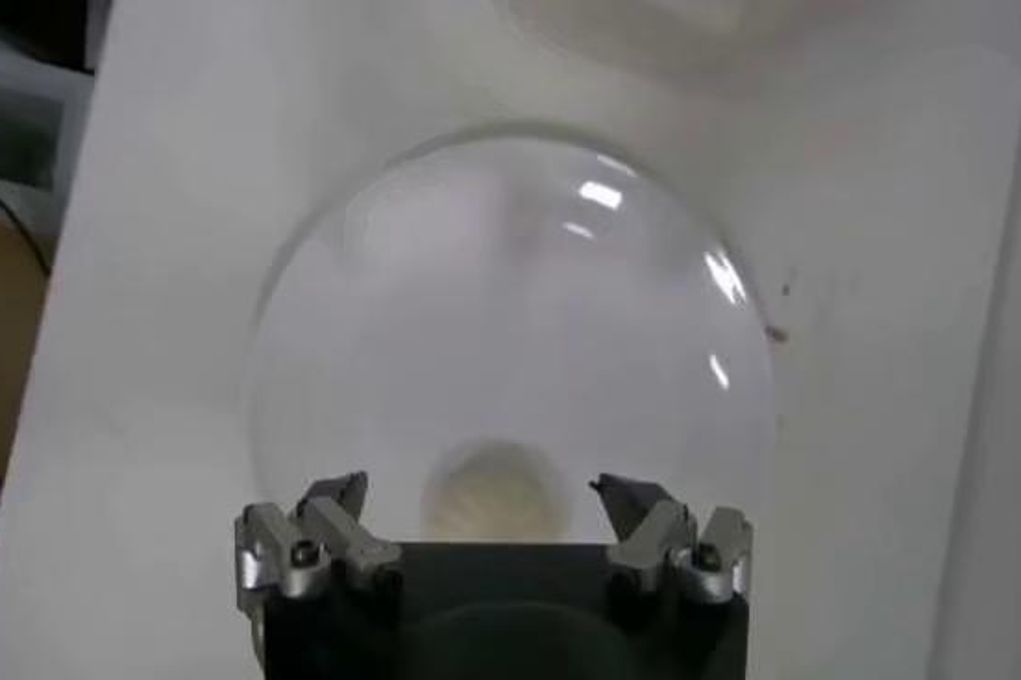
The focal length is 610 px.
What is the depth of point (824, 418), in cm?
39.9
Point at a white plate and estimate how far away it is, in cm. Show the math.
Location: (509, 303)
Edges: (258, 335), (767, 341)
Apparent size = √((767 − 258)² + (341 − 335)²) = 509 px
Actual size ≈ 30.5 cm
Depth = focal length × actual size ÷ apparent size = 610 × 30.5 ÷ 509 = 36.6 cm
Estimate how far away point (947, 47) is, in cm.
40.9
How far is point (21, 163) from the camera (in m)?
0.82
